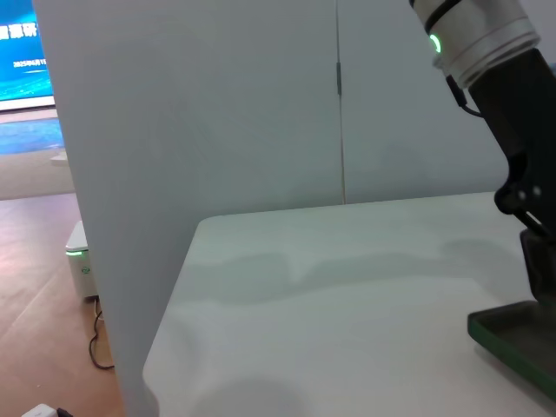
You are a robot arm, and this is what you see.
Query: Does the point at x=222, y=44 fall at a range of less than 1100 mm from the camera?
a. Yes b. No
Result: a
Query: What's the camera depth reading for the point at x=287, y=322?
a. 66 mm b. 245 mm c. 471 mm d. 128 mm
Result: c
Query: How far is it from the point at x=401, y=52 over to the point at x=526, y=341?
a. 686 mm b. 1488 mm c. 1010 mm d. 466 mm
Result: d
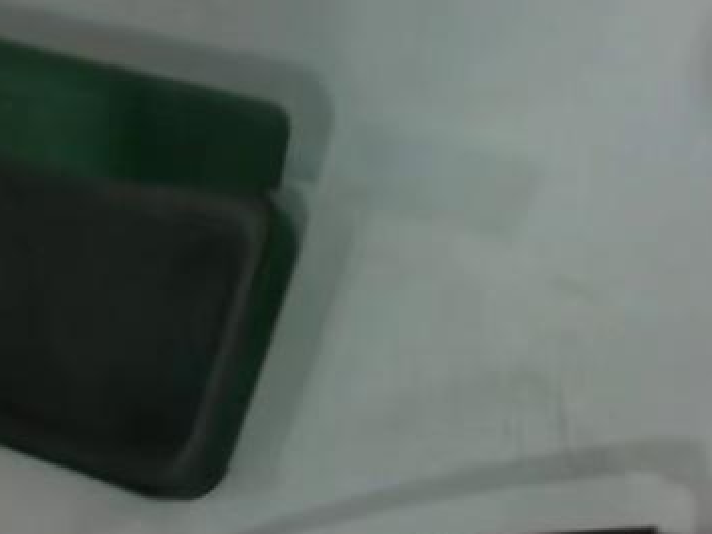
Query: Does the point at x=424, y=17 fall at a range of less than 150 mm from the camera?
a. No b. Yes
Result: a
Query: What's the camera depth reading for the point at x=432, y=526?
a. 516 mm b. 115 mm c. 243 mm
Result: c
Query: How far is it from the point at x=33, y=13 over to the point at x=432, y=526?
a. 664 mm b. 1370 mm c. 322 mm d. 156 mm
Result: d
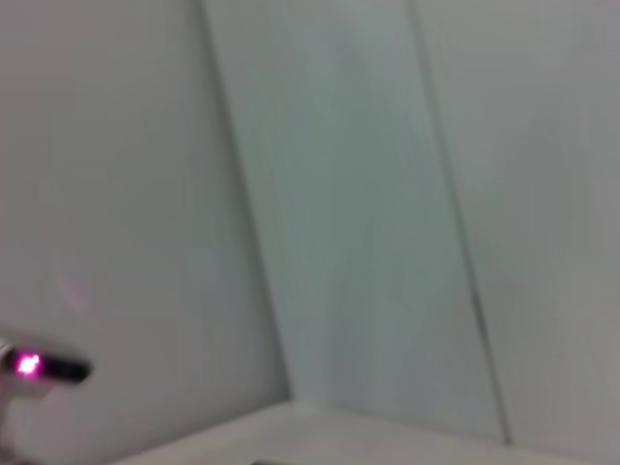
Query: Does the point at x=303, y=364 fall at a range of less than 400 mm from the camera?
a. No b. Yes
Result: a
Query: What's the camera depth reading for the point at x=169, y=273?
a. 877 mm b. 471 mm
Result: a
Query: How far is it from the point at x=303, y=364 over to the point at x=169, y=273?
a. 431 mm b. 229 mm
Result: b
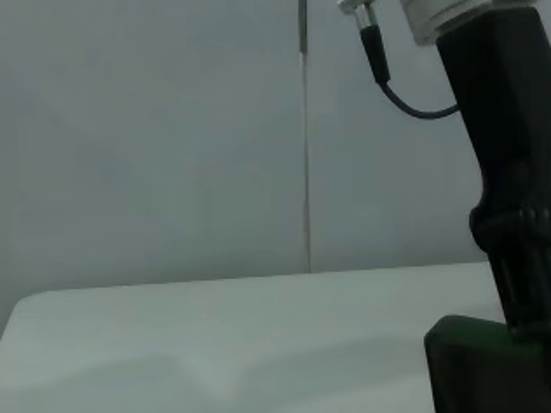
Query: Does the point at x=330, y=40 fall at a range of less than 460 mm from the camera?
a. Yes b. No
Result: b
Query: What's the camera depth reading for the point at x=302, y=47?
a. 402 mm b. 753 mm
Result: b
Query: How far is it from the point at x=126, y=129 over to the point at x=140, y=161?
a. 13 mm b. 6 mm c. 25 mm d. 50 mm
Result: c
